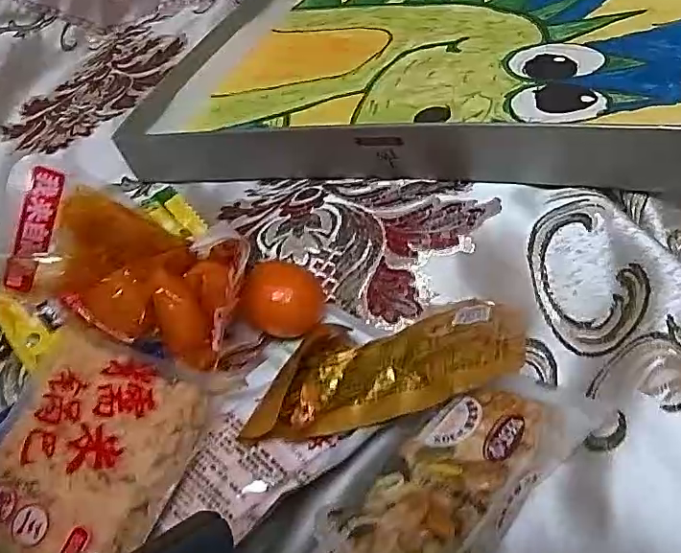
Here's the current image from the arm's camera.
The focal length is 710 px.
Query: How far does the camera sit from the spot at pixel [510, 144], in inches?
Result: 12.0 in, roughly.
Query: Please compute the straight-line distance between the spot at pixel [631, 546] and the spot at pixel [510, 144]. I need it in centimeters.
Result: Approximately 17.9 cm.
